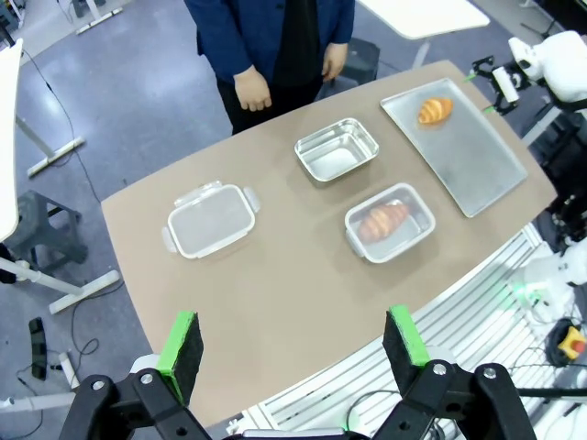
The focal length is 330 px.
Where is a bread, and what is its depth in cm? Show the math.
Location: (383, 219)
Endpoints: (371, 210), (393, 232)
Apparent size = √((393 - 371)² + (232 - 210)²) = 31 px
Actual size ≈ 7.1 cm
Distance = focal length × actual size / apparent size = 330 × 7.1 / 31 = 75.6 cm
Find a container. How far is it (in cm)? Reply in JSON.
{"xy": [418, 225], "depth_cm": 75.1}
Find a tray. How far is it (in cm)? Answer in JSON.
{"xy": [463, 148], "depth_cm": 85.0}
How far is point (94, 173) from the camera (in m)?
1.769
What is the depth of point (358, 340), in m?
0.665
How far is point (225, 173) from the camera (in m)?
0.794
